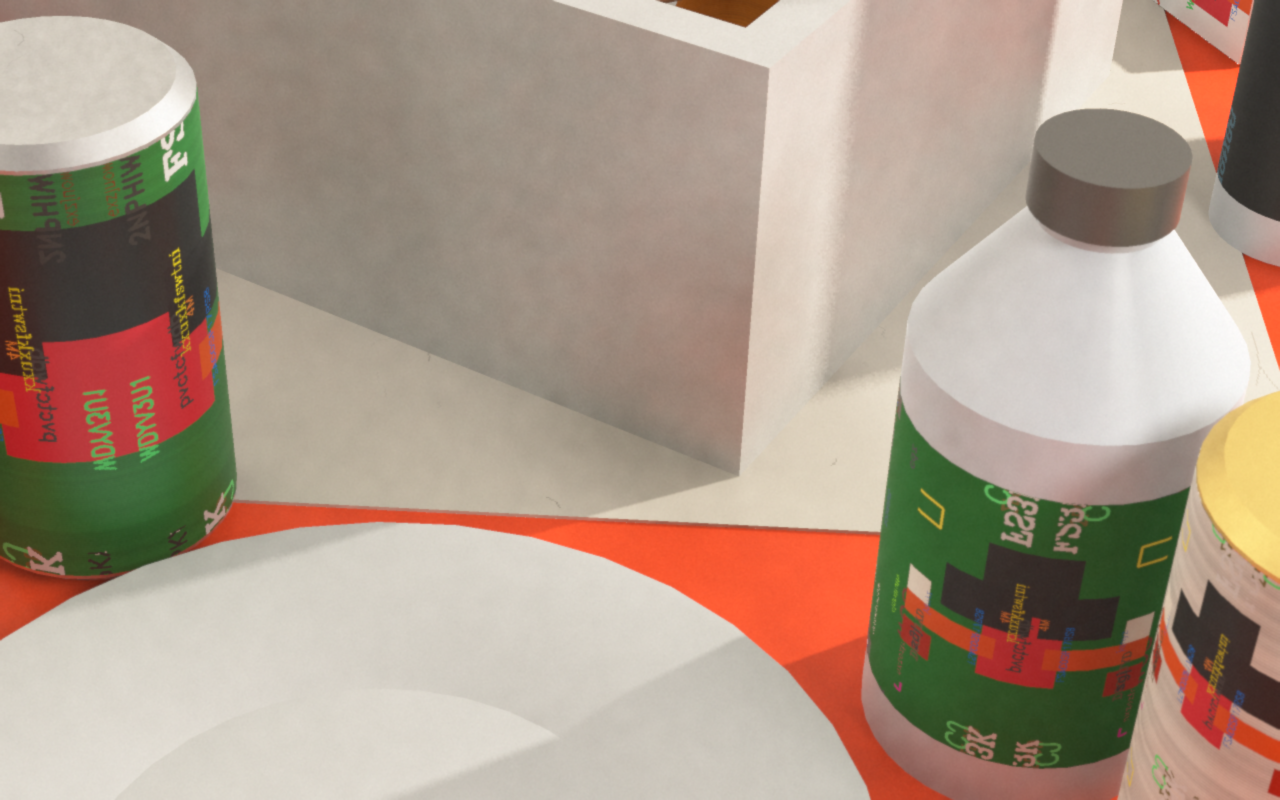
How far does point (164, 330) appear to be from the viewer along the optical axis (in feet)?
1.642

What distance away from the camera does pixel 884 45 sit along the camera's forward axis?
56.1 centimetres

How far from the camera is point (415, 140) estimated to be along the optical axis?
575 millimetres

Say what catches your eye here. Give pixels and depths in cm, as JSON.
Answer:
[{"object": "bottle", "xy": [1046, 473], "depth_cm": 42.9}]

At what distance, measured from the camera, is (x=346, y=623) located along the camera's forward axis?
0.514 m

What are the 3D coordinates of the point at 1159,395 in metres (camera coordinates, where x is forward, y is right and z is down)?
(0.425, 0.100, -0.001)

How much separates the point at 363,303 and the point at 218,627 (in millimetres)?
136

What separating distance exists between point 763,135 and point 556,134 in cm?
6.0

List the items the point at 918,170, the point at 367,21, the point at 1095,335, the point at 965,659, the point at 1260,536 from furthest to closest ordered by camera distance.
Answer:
the point at 918,170 > the point at 367,21 > the point at 965,659 > the point at 1095,335 > the point at 1260,536

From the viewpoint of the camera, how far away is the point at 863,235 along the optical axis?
59.6cm

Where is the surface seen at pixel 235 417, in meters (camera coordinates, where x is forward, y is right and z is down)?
(0.589, -0.108, 0.005)

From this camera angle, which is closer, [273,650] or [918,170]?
[273,650]

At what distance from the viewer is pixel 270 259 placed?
63.0cm

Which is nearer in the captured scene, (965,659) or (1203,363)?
(1203,363)

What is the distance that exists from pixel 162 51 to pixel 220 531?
12.5cm

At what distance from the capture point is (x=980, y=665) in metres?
0.464

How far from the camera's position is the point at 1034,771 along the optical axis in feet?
1.567

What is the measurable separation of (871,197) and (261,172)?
0.169 metres
